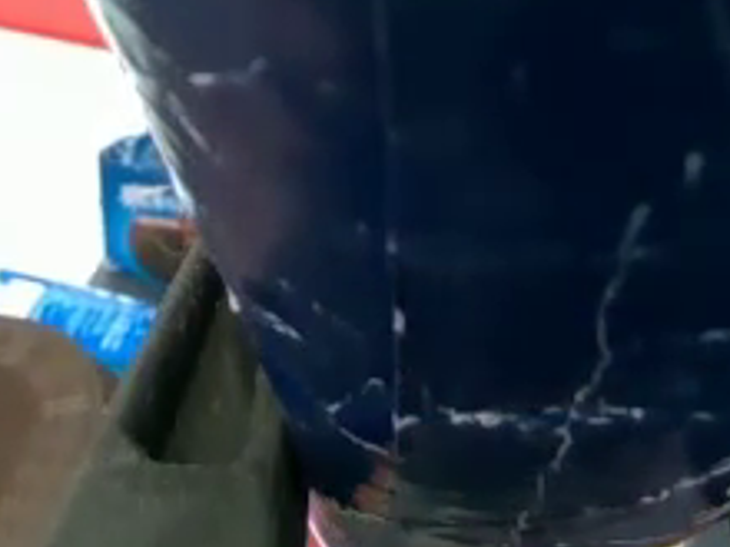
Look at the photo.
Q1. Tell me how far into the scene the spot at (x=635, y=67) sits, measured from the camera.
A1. 4.1 centimetres

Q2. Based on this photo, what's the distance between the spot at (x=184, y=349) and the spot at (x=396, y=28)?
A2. 5.6 centimetres

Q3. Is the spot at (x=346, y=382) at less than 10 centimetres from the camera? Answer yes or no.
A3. Yes

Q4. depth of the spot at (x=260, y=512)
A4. 8.0 centimetres

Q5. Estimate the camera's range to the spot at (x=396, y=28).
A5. 4.1 centimetres

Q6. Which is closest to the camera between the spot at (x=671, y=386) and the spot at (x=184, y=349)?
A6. The spot at (x=671, y=386)

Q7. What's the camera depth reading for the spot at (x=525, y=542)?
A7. 8.7 centimetres

